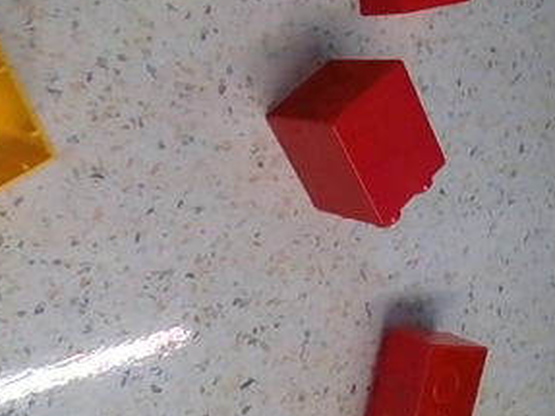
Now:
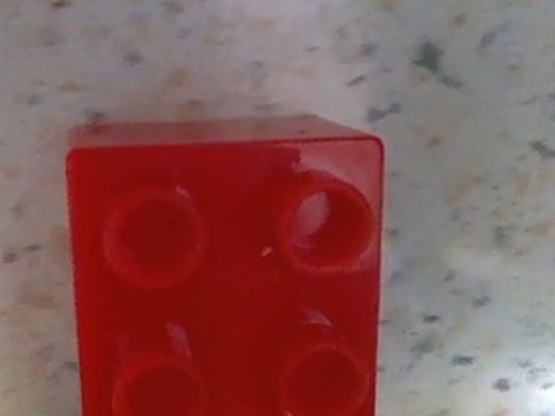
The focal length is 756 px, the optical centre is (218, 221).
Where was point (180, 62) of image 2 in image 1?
out of view
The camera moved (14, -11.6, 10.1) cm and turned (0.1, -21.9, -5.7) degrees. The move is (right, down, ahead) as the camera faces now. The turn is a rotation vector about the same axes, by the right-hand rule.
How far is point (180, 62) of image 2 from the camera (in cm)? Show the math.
Match in image 1: out of view, so can't triangulate
Depth ≈ 9.0 cm
